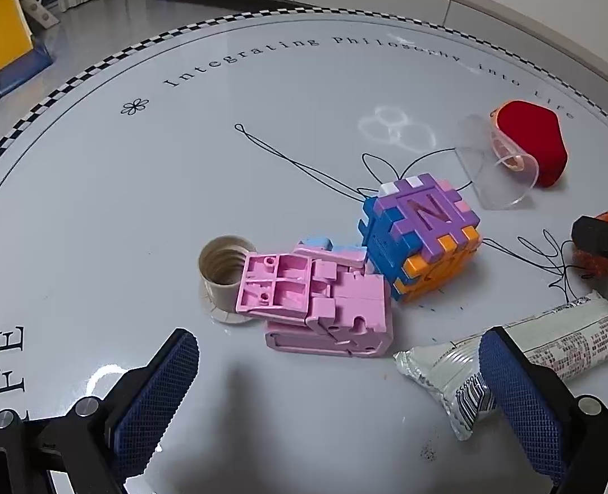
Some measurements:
Operator: Could you check if the spot at (352, 110) is closer to the camera than 20 cm?
Robot: No.
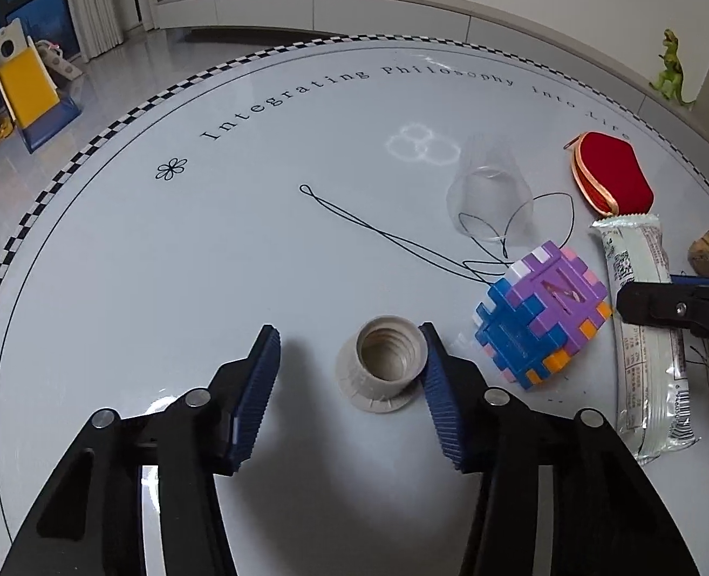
Operator: Could you check if the spot at (77, 189) is closer to the camera than 33 cm?
Robot: Yes.
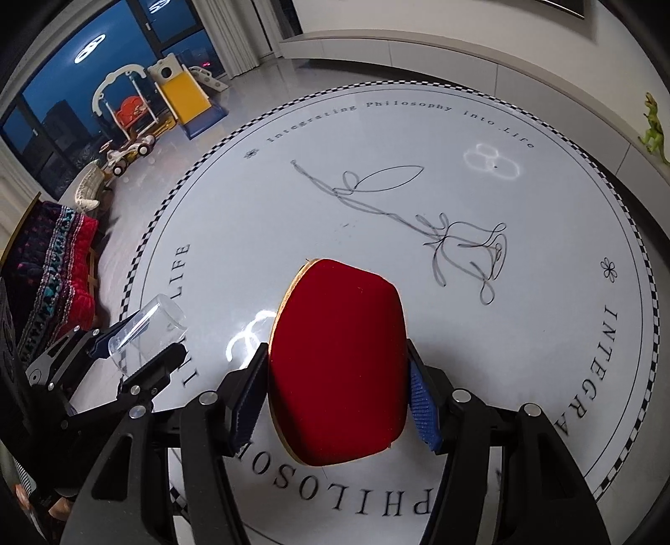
Operator: Could you check if the spot at (166, 354) is closer to the camera than 11 cm?
Robot: No.
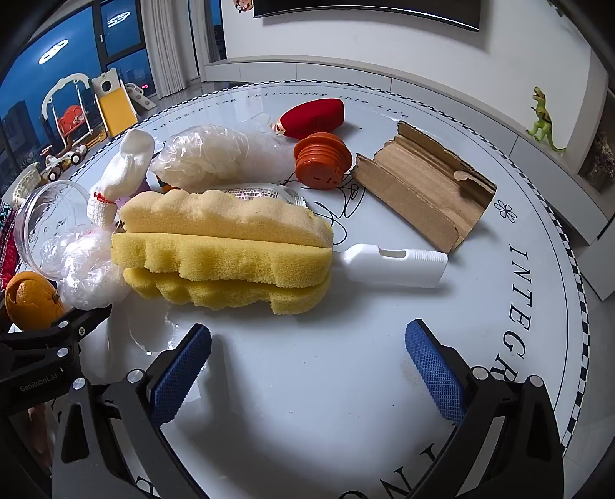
Operator: Could you check if the spot at (497, 240) is closer to the camera than 6 cm?
Robot: No.
